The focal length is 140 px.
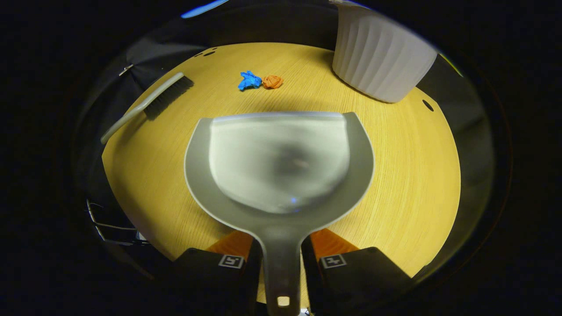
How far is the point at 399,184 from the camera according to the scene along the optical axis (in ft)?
0.505

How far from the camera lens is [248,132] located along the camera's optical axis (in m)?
0.190

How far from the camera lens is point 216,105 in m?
0.222

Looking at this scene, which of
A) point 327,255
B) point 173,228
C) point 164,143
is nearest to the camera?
point 327,255

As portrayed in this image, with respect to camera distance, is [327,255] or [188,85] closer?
[327,255]

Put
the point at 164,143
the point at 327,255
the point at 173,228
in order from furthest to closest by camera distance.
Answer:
the point at 164,143 > the point at 173,228 > the point at 327,255

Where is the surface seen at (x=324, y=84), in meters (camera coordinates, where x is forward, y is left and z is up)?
(0.236, -0.087, 0.177)

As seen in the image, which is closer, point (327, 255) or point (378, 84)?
point (327, 255)

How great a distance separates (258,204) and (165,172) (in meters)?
0.167

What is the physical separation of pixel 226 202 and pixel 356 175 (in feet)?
0.525

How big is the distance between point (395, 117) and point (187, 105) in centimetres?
43.4

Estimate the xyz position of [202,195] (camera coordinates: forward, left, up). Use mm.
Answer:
(135, 88, -42)

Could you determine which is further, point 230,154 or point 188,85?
point 188,85

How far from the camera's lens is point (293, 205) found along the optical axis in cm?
16.1

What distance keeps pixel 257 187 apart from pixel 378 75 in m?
0.289

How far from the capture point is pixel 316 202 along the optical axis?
159mm

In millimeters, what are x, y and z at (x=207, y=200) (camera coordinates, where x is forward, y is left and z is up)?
(134, 81, -49)

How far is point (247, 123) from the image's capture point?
18.9 centimetres

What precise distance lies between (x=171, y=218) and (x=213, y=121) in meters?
0.185

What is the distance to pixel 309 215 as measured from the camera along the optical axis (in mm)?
142

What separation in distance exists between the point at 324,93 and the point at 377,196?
0.217 metres

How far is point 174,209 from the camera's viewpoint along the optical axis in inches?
6.03

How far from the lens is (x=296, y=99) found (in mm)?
220
